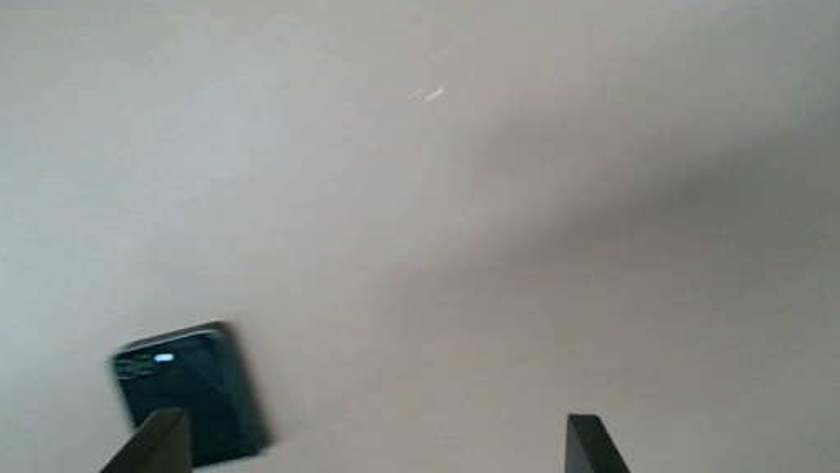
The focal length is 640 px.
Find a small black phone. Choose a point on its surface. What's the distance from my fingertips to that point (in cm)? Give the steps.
Where the fingertips would meet: pixel (383, 430), depth ~ 16.4 cm
Small black phone: pixel (192, 369), depth ~ 37.2 cm
Forward = object depth - fingertip depth = 37.2 - 16.4 = 20.8 cm
Right of the fingertips ~ -12.5 cm
Down from the fingertips ~ 4.1 cm
Distance = sqrt(forward**2 + right**2 + down**2) = sqrt(20.8**2 + (-12.5)**2 + 4.1**2) = 24.6 cm
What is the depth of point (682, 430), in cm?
36.8
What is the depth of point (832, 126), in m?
0.337
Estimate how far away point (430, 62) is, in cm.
34.7
